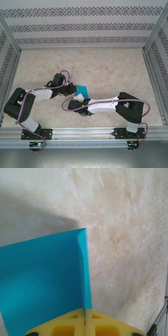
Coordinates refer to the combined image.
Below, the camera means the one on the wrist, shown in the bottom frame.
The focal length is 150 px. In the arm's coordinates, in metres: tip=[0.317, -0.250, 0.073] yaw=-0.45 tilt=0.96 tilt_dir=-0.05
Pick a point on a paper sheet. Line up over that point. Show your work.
Paper sheet: pixel (39, 283)
Going straight down, the gripper lands at: (36, 298)
Offset right in the picture ≈ 0.003 m
Offset up in the picture ≈ 0.012 m
Picture right, in the arm's axes = (cos(yaw), sin(yaw)) = (cos(-0.45), sin(-0.45)) = (0.900, -0.435)
Picture up, in the arm's axes = (-sin(yaw), cos(yaw)) = (0.435, 0.900)
Move = offset right * picture right + offset up * picture up = 0.003 * (0.900, -0.435) + 0.012 * (0.435, 0.900) = (0.008, 0.009) m
Target = tip + move = (0.317, -0.250) + (0.008, 0.009) = (0.325, -0.241) m
Distance to move = sqrt(0.008^2 + 0.009^2) = 0.012 m
Already lined up (within 0.02 m)? 0.012 < 0.02, so yes
